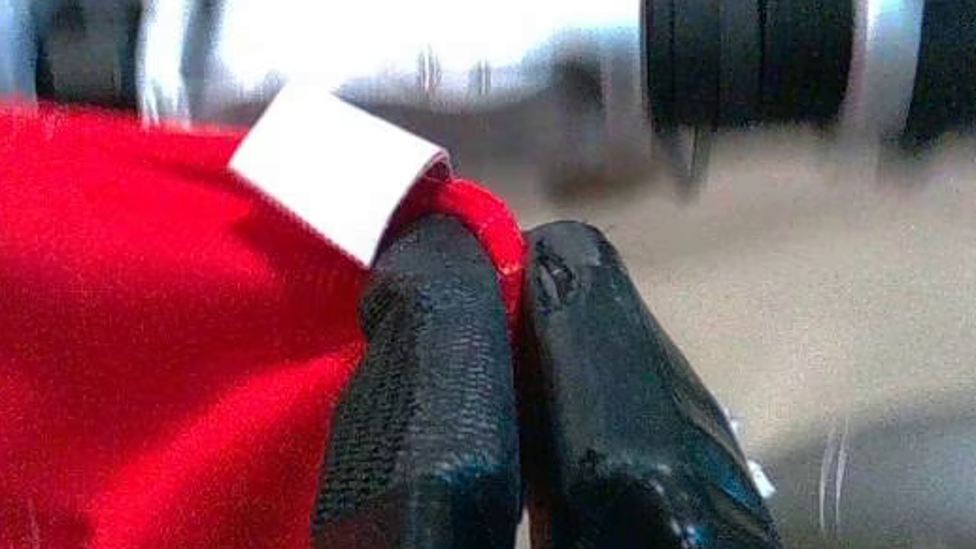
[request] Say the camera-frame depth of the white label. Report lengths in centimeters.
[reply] 9.3 centimetres
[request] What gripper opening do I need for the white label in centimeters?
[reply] 1.5 centimetres
